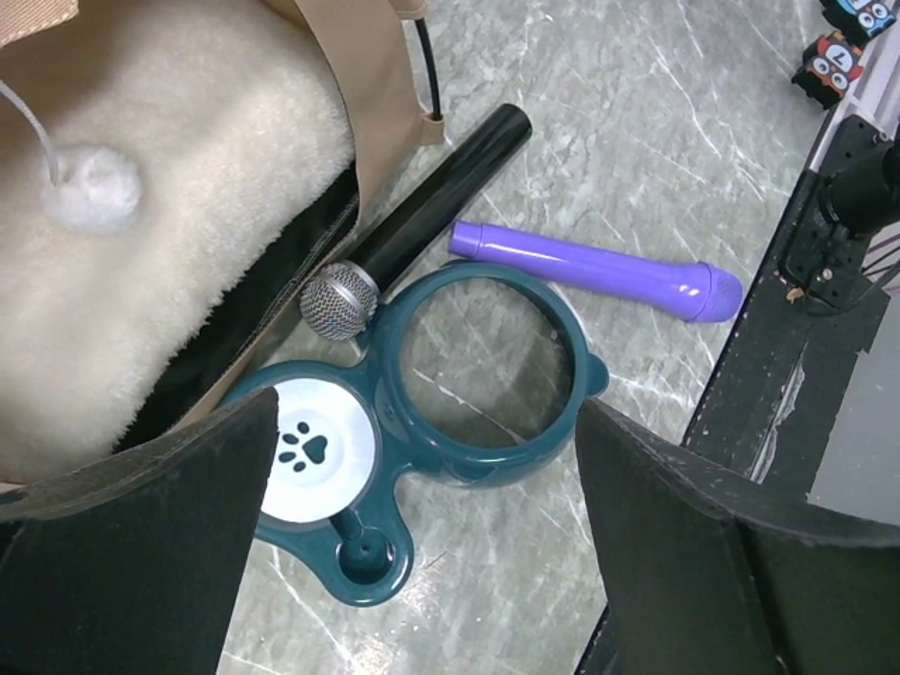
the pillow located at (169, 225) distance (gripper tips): 21cm
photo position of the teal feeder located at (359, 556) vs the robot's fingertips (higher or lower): lower
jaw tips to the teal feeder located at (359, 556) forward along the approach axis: 3cm
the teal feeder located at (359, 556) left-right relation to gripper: left
